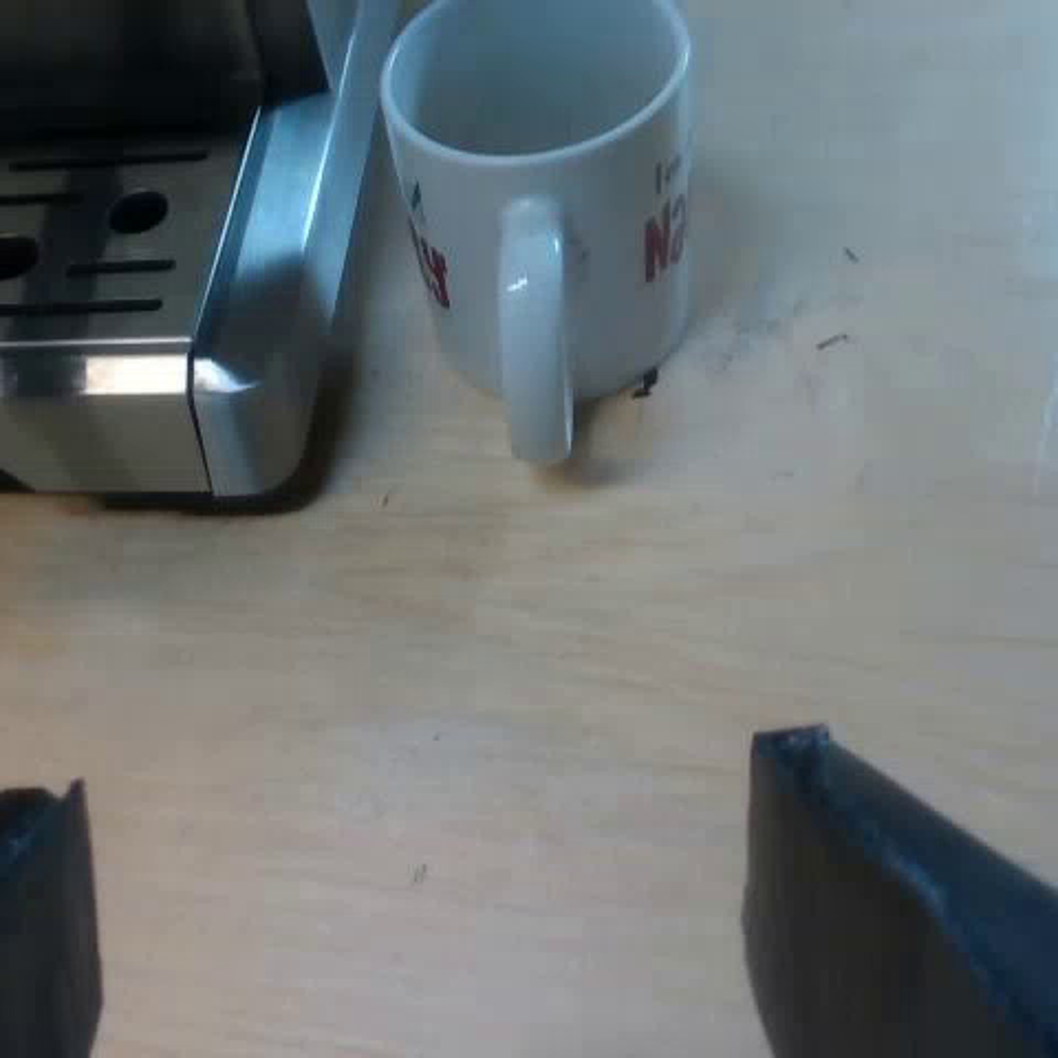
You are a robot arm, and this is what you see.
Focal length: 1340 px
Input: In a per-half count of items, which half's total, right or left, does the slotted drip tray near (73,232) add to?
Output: left
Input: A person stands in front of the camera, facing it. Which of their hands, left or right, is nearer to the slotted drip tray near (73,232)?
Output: right
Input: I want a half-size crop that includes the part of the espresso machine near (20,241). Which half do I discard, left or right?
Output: right
